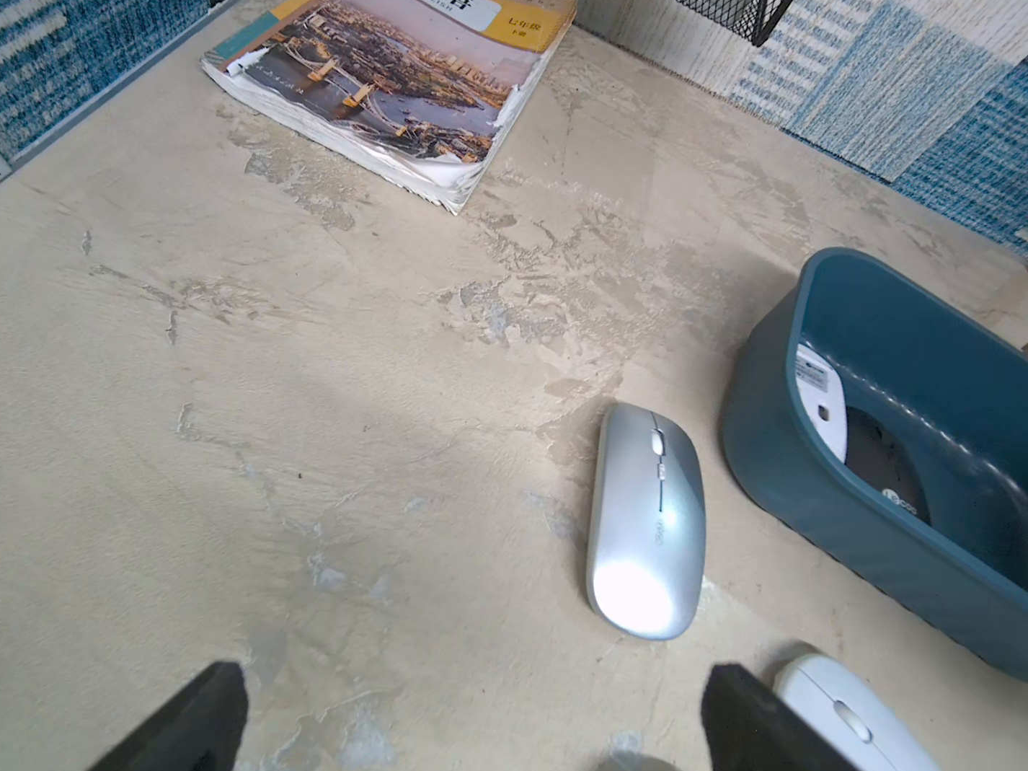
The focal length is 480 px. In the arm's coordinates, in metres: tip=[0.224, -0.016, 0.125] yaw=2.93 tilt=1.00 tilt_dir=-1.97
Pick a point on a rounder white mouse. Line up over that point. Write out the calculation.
Rounder white mouse: at (817, 686)
Going straight down, the gripper lands at: (403, 692)
Error right in the image: about 0.185 m
Error up in the image: about 0.002 m
Image right, in the arm's axes = (cos(yaw), sin(yaw)) = (cos(2.93), sin(2.93)) = (-0.978, 0.210)
Image up, in the arm's axes = (-sin(yaw), cos(yaw)) = (-0.210, -0.978)
Move = error right * image right + error up * image up = 0.185 * (-0.978, 0.210) + 0.002 * (-0.210, -0.978) = (-0.181, 0.037) m
Goal = tip + move = (0.224, -0.016) + (-0.181, 0.037) = (0.043, 0.021) m
Length of the move = sqrt((-0.181)^2 + 0.037^2) = 0.185 m
Lined up to begin with (within 0.02 m)? 0.185 >= 0.02, so no
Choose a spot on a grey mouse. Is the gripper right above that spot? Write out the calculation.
Grey mouse: at (644, 570)
Going straight down, the gripper lands at: (403, 692)
Error right in the image: about 0.098 m
Error up in the image: about 0.044 m
Image right, in the arm's axes = (cos(yaw), sin(yaw)) = (cos(2.93), sin(2.93)) = (-0.978, 0.210)
Image up, in the arm's axes = (-sin(yaw), cos(yaw)) = (-0.210, -0.978)
Move = error right * image right + error up * image up = 0.098 * (-0.978, 0.210) + 0.044 * (-0.210, -0.978) = (-0.105, -0.022) m
Goal = tip + move = (0.224, -0.016) + (-0.105, -0.022) = (0.119, -0.038) m
Length of the move = sqrt((-0.105)^2 + (-0.022)^2) = 0.107 m
Lined up (within 0.02 m)? 0.107 >= 0.02, so no
